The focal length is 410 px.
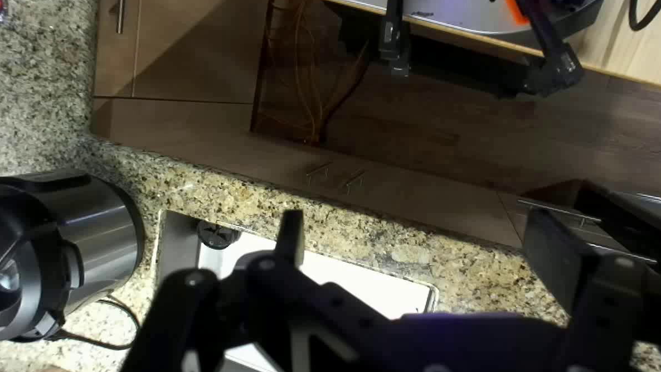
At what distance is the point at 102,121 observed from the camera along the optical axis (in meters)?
0.77

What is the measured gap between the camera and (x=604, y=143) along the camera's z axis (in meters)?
1.23

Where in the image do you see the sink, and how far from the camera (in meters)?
(370, 283), 0.775 meters

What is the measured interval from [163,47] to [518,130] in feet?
3.45

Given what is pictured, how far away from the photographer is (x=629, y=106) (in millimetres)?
1203

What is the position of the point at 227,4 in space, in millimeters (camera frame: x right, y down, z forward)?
(-287, -509, 1153)

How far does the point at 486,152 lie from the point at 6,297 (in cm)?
125.4

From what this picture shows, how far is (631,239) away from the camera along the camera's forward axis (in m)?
0.87

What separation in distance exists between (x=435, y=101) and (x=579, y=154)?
47.5cm

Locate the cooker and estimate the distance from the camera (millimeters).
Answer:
(65, 256), 602 millimeters

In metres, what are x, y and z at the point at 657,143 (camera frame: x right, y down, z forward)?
(0.979, -0.128, 1.198)

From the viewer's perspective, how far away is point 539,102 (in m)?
1.27

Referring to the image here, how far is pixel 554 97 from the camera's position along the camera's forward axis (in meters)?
1.25

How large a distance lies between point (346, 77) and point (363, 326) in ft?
4.61

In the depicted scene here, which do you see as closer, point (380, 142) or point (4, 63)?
point (4, 63)

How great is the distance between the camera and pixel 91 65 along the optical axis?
2.426 feet

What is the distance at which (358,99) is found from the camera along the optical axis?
142.9 cm

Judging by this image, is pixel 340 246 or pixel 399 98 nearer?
pixel 340 246

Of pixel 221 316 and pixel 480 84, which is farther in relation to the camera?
pixel 480 84
